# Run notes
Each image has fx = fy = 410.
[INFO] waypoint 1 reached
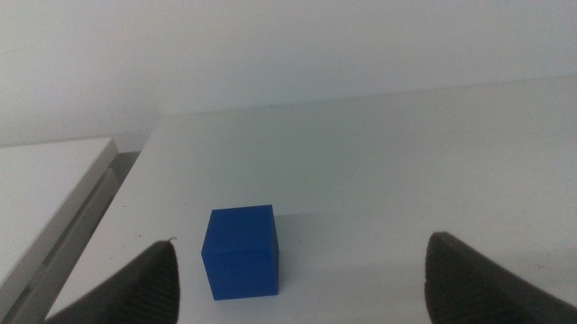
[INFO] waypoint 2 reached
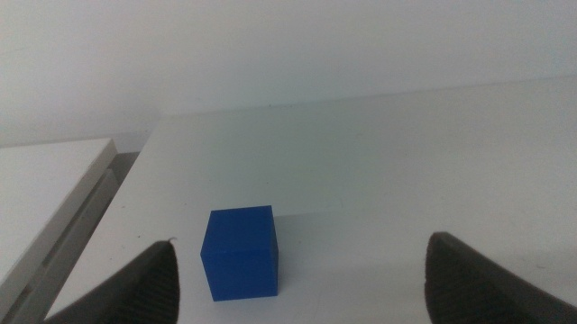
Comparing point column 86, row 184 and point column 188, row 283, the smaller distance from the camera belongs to point column 188, row 283.
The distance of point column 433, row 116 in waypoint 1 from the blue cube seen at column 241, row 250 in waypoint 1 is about 36.4 centimeters.
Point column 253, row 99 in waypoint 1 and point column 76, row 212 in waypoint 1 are 28.7 centimeters apart.
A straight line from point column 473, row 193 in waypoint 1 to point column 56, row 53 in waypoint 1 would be 56.8 centimeters long.
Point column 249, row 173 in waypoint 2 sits 46.9 centimeters from the camera.
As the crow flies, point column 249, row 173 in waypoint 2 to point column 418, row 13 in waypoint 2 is 32.0 centimeters.
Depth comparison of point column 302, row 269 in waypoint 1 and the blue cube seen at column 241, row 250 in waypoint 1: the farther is point column 302, row 269 in waypoint 1.
